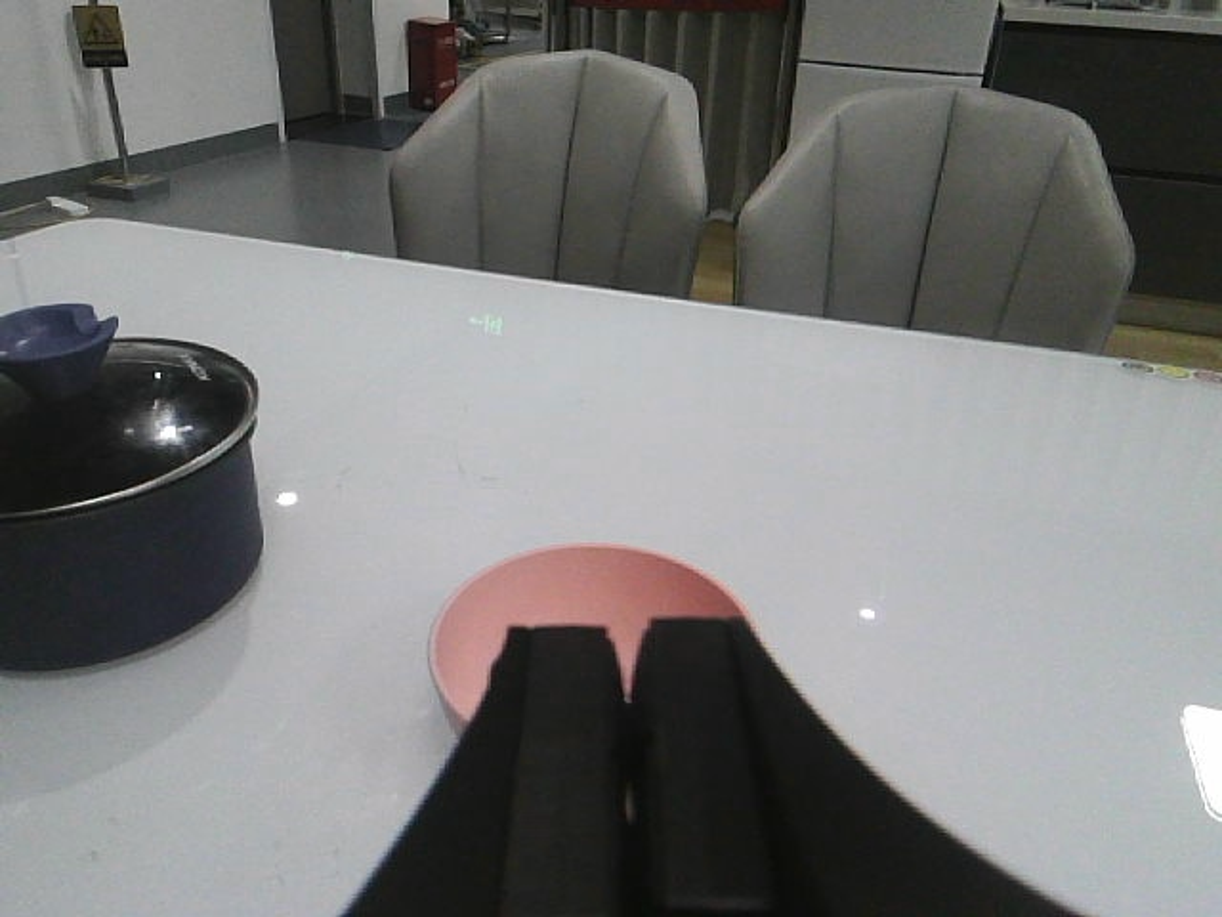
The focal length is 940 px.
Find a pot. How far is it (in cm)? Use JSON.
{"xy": [128, 497], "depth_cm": 40.6}
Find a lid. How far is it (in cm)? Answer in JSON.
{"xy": [167, 405], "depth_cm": 46.3}
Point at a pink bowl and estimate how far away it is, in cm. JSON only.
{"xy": [613, 587], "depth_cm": 43.9}
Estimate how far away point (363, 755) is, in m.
0.395
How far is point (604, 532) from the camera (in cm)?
55.2
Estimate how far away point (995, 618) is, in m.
0.497
